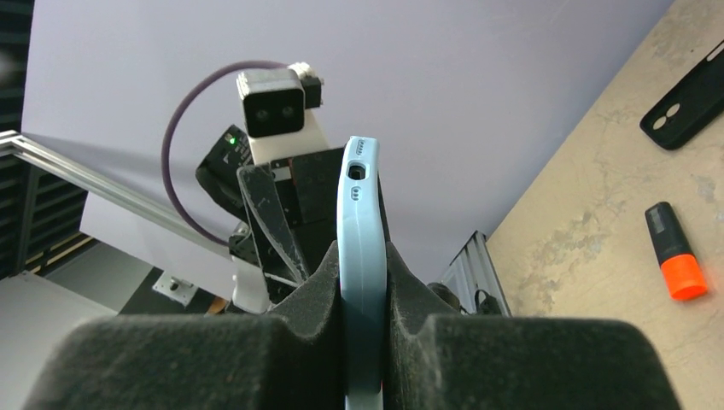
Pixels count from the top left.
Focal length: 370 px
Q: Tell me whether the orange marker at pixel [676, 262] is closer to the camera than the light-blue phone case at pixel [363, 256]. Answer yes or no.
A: No.
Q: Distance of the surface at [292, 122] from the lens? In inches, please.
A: I'd say 10.5 in.
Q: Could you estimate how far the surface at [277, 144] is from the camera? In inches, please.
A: Roughly 10.7 in from the viewpoint.
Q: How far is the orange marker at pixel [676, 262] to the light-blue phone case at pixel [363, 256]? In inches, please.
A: The distance is about 13.6 in.
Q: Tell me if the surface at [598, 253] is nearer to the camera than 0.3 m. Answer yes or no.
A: No.
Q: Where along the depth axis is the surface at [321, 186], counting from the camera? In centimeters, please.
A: Close to 26.9 cm.
